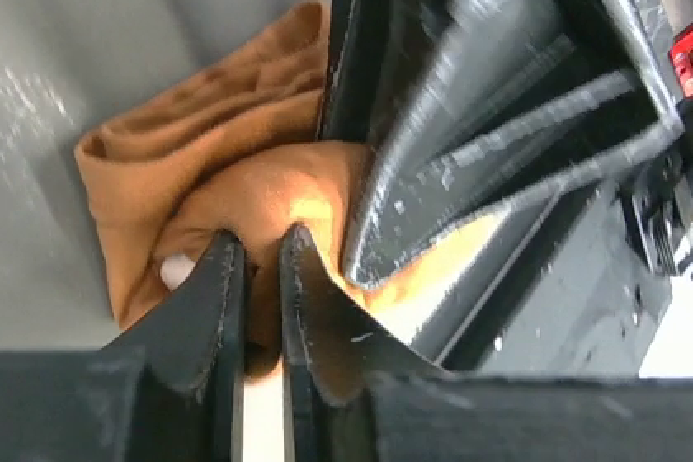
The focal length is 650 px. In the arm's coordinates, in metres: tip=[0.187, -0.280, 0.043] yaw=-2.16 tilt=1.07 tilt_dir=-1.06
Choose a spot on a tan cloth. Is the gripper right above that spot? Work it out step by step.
Tan cloth: pixel (220, 154)
Going straight down, the gripper lands at: (184, 232)
Offset right in the image ≈ -0.003 m
Offset up in the image ≈ 0.021 m
Image right, in the arm's axes = (cos(yaw), sin(yaw)) = (cos(-2.16), sin(-2.16)) = (-0.556, -0.831)
Image up, in the arm's axes = (-sin(yaw), cos(yaw)) = (0.831, -0.556)
Move = offset right × image right + offset up × image up = -0.003 × (-0.556, -0.831) + 0.021 × (0.831, -0.556) = (0.019, -0.009) m
Goal = tip + move = (0.187, -0.280) + (0.019, -0.009) = (0.206, -0.289) m
Distance to move = √(0.019² + (-0.009)²) = 0.021 m
Lined up (within 0.02 m)? 0.021 ≥ 0.02, so no
